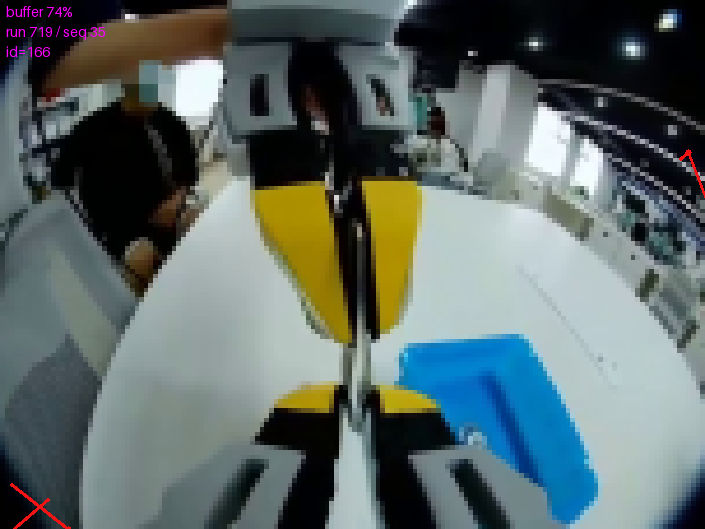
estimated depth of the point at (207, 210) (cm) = 42
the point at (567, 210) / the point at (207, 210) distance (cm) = 332
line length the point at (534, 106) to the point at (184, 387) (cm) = 502
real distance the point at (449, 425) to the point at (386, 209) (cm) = 18
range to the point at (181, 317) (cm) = 21
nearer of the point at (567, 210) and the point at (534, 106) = point at (567, 210)
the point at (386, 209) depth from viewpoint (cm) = 8
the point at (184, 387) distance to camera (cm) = 16
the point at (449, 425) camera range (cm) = 16
